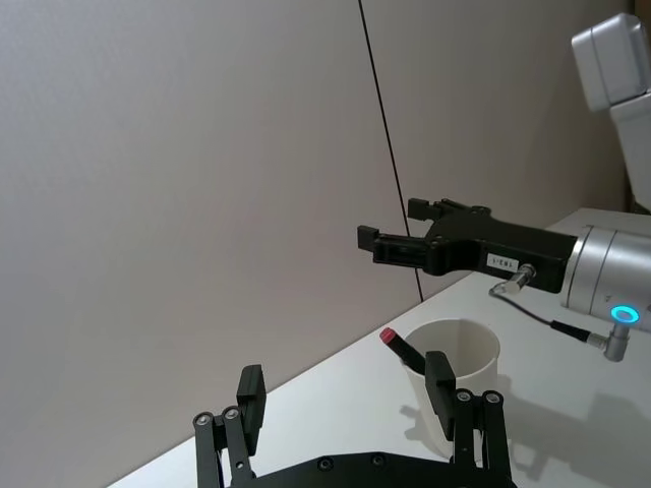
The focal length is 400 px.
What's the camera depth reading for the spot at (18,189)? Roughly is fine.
Estimated at 38 centimetres.

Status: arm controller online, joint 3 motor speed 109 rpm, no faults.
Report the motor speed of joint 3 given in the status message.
The motor speed of joint 3 is 109 rpm.

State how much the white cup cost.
Can't tell from a photo

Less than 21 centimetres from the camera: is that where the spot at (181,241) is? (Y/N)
N

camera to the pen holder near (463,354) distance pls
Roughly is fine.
It's about 40 centimetres away.

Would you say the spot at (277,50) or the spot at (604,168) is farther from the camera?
the spot at (604,168)

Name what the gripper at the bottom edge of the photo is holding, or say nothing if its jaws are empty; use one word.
Nothing

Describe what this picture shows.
A black gripper's open jaws are in the foreground, with a white cup holding a dark, red-ended stick-like object on a white table and a second robot arm with a black gripper on the right.

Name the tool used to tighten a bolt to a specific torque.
A torque wrench

